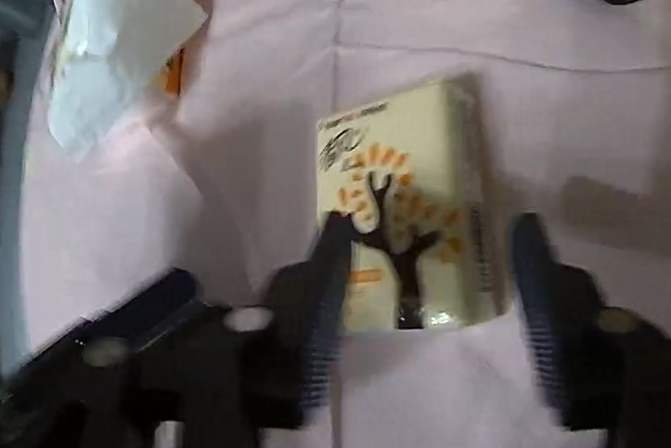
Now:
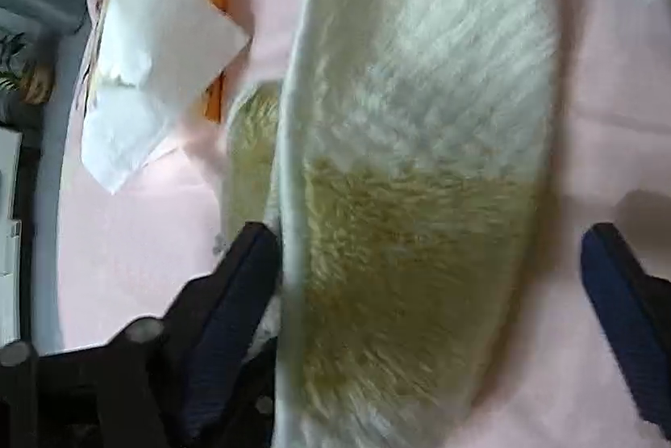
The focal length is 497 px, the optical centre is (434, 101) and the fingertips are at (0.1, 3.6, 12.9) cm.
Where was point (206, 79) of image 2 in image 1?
[167, 53]
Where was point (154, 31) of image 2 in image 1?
[120, 6]
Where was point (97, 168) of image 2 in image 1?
[64, 137]
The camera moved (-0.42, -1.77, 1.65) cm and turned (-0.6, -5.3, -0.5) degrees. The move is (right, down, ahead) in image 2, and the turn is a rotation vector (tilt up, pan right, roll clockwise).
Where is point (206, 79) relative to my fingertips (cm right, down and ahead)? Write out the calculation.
Match in image 1: (167, 53)
Lens distortion: too large to triangulate
Estimated depth ≈ 22.7 cm
Right of the camera ≈ -11.2 cm
Down from the camera ≈ -1.1 cm
From the fingertips = (right, down, depth) - fingertips = (-11.2, -1.1, 22.7) - (0.1, 3.6, 12.9) = (-11.3, -4.7, 9.8) cm
Between the fingers? no
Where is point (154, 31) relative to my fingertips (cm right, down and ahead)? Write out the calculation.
Match in image 1: (120, 6)
Lens distortion: too large to triangulate
Estimated depth ≈ 21.7 cm
Right of the camera ≈ -13.9 cm
Down from the camera ≈ -3.5 cm
From the fingertips = (right, down, depth) - fingertips = (-13.9, -3.5, 21.7) - (0.1, 3.6, 12.9) = (-14.0, -7.1, 8.8) cm
Between the fingers? no
